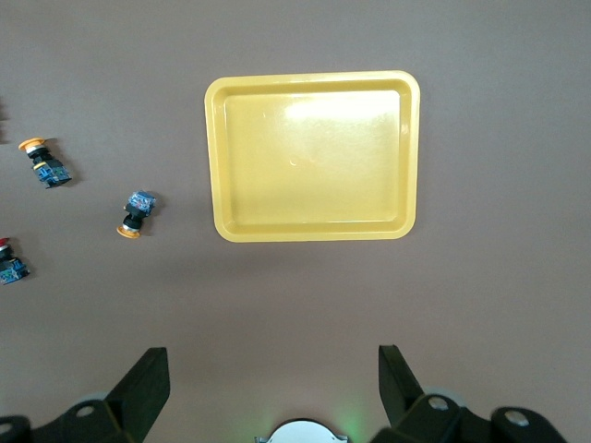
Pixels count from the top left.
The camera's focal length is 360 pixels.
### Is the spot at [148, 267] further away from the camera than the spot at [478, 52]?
Yes.

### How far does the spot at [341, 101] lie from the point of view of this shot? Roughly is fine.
Roughly 57 cm.

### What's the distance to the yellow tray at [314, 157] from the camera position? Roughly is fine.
Roughly 59 cm.

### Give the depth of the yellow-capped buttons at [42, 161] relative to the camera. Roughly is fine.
Roughly 58 cm.

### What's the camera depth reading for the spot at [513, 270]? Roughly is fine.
Roughly 62 cm.

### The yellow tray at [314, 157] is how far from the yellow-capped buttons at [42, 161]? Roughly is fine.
Roughly 45 cm.

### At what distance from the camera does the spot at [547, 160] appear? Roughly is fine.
Roughly 58 cm.

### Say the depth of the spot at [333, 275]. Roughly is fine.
Roughly 64 cm.

